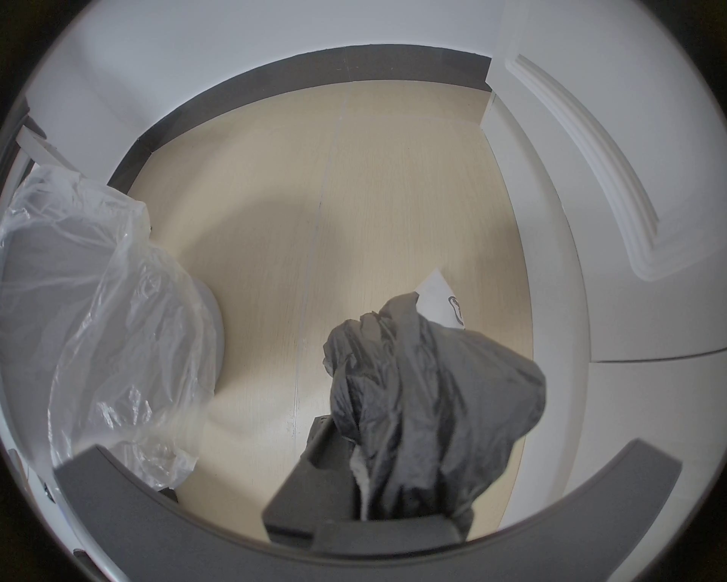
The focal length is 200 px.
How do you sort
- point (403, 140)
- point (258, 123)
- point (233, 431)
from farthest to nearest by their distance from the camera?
point (258, 123) → point (403, 140) → point (233, 431)

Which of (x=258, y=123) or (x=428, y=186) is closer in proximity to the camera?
(x=428, y=186)

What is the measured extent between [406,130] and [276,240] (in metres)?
0.28

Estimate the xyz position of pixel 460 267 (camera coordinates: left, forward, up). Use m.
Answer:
(-0.107, 0.206, 0.027)

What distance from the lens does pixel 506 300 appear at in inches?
7.58

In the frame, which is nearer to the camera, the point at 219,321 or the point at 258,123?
the point at 219,321

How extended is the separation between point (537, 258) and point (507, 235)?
5.2cm

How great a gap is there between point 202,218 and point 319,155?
221mm

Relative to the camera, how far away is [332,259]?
221 mm

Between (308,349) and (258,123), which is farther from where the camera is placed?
(258,123)

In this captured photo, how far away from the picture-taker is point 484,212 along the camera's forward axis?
0.721 ft

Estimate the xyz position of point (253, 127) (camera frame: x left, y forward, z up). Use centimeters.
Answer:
(24.5, 31.5, 36.2)

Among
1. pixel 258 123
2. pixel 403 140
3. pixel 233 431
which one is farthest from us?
pixel 258 123

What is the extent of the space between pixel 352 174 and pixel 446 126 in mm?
206

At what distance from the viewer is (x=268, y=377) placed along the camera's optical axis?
0.20 m

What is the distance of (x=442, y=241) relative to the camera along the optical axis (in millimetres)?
215

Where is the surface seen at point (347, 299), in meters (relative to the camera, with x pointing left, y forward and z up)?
(0.018, 0.209, -0.008)

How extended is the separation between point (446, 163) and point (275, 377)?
14.19 inches

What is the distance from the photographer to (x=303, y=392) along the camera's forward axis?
190mm

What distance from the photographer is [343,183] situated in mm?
246

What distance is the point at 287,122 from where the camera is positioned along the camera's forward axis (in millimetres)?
303

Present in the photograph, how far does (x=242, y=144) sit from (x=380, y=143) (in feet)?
0.94

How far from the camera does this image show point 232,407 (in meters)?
0.19
